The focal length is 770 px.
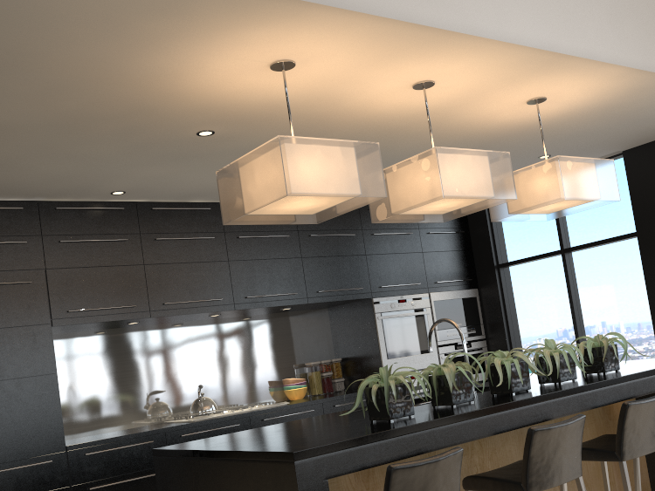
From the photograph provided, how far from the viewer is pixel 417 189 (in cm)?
384

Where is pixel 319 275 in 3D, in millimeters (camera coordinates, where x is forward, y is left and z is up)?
(6683, 72, -259)

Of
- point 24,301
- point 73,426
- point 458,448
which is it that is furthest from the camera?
point 73,426

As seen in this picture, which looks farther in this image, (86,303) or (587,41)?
(86,303)

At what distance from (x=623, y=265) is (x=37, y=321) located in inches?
188

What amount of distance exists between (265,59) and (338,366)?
4.24m

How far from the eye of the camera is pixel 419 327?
7258 mm

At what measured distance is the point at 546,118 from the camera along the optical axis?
518cm

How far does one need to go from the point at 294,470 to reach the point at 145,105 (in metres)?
2.12

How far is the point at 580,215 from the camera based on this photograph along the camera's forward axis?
7.00 metres

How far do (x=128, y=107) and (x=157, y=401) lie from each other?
314cm

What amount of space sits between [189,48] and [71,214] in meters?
2.59

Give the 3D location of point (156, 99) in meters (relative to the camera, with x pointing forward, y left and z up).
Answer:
(3.84, 0.83, 0.71)

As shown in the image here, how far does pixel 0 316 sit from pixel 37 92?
209 centimetres

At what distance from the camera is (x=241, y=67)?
11.8 feet

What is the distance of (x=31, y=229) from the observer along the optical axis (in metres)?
5.31

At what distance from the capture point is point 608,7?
4.37 meters

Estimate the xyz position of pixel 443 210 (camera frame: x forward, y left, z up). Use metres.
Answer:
(4.22, -0.63, 0.19)

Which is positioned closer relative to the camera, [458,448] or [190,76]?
[458,448]

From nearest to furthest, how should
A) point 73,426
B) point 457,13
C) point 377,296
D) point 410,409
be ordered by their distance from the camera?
point 410,409
point 457,13
point 73,426
point 377,296

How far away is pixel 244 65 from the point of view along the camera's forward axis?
141 inches

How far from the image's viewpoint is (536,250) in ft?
24.3

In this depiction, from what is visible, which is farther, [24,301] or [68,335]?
[68,335]
